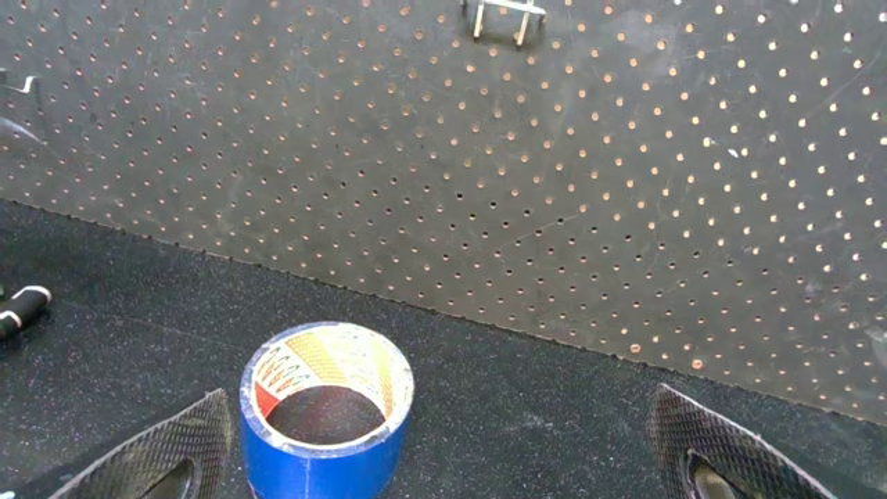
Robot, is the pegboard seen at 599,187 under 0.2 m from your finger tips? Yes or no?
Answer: no
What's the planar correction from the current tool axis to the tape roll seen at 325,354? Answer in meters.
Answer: left 0.073 / down 0.109
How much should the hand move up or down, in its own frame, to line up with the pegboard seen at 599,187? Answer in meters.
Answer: down 0.036
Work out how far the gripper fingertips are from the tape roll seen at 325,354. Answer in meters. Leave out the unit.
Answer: 0.190
